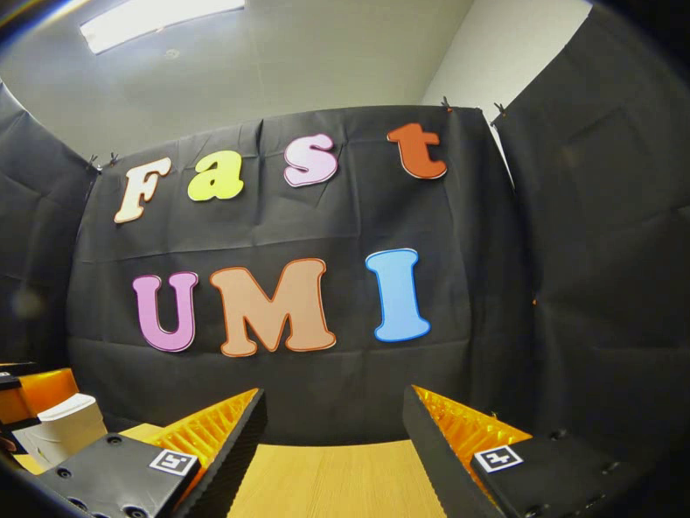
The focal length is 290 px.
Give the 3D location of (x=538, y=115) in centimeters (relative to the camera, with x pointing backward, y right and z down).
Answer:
(-78.8, 73.9, -64.0)

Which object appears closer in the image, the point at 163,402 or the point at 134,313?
the point at 163,402

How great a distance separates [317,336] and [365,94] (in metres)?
2.782

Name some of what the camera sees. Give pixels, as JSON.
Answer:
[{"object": "bin", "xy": [67, 430]}]

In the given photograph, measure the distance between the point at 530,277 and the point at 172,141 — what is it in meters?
1.643

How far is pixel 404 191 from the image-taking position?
0.927 metres

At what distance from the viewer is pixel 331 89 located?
2.389 meters

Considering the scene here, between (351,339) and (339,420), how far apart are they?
0.912 feet

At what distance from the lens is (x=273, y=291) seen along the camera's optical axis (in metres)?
0.828

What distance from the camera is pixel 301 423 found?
708 mm

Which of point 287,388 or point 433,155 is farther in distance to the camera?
point 433,155

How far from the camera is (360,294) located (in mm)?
821

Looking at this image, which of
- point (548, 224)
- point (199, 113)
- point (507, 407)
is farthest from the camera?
point (199, 113)

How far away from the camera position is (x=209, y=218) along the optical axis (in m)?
0.928

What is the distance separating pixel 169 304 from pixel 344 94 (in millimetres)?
2689

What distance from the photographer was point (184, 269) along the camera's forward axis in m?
0.864

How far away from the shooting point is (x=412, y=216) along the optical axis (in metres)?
0.898

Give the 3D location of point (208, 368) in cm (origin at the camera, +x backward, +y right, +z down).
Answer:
(-76.2, -42.3, 37.9)
